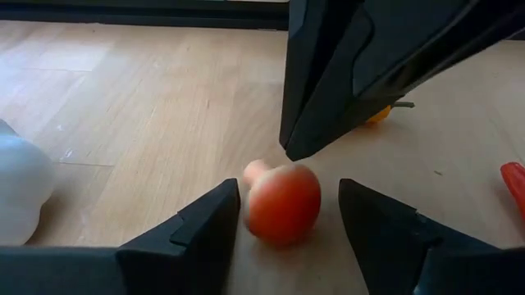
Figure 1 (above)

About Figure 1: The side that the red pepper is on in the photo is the right.
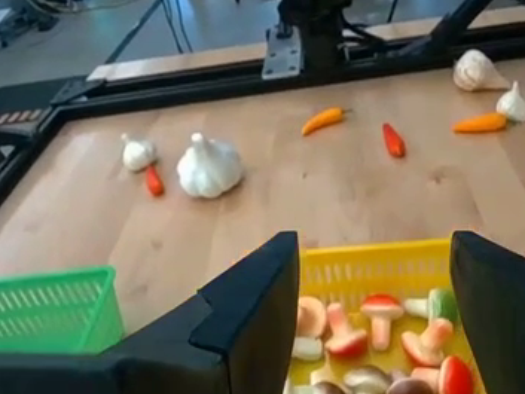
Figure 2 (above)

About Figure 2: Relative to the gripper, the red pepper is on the right.
